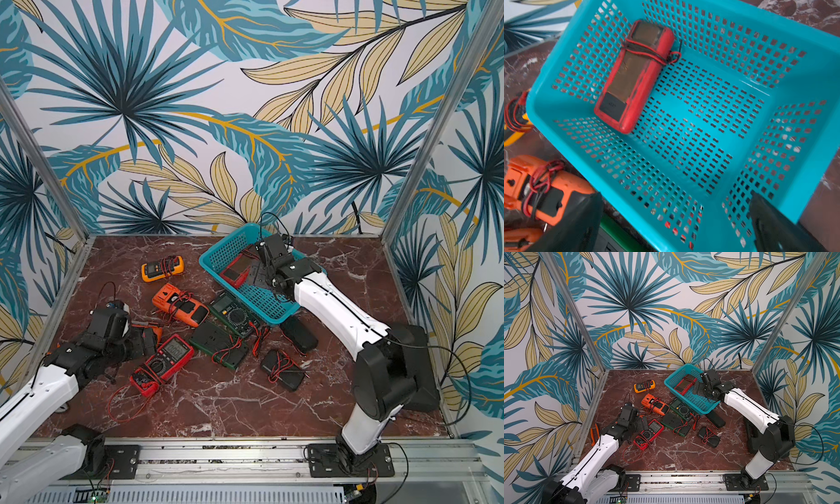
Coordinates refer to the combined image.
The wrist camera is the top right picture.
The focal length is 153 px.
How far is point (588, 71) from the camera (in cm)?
27.8
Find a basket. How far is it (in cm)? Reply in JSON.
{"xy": [836, 57], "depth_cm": 15.1}
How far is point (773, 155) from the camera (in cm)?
18.6
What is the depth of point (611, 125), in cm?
26.6
